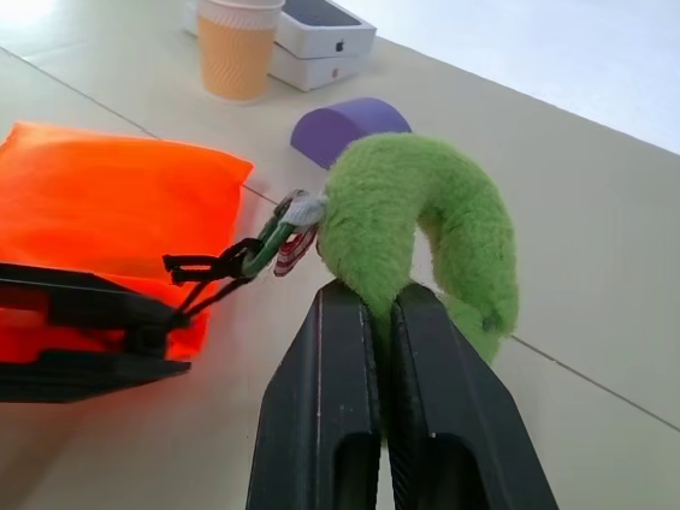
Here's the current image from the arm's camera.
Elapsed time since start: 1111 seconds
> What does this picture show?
A dark gripper is holding a fuzzy green curved object above a pale surface with a few other items on it.
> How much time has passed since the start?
1111 seconds have passed since the start.
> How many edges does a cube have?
Twelve edges
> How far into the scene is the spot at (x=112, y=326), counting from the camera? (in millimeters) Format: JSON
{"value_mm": 190}
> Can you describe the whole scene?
Two dark gripper jaws hold a curved, fuzzy green object with a cord on one end, and another black gripper-like tool reaches in from the left near the cord. On the pale surface behind are a bright orange fabric item, a purple rounded block, a paper cup with a tan sleeve and white boxes with an apple logo.
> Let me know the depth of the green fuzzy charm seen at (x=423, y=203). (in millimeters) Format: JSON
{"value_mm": 102}
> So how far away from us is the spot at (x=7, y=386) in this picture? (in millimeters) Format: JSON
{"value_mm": 144}
